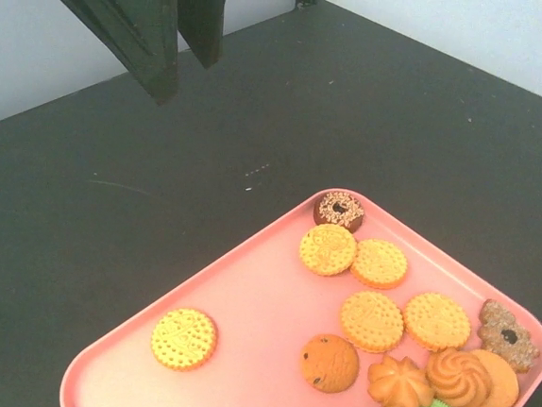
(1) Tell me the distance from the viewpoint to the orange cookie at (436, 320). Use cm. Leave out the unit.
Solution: 30.5
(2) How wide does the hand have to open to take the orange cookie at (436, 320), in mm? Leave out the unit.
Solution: 47
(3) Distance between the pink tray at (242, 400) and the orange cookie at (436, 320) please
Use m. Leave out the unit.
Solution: 0.157
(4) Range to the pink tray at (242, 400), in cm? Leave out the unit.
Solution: 28.1
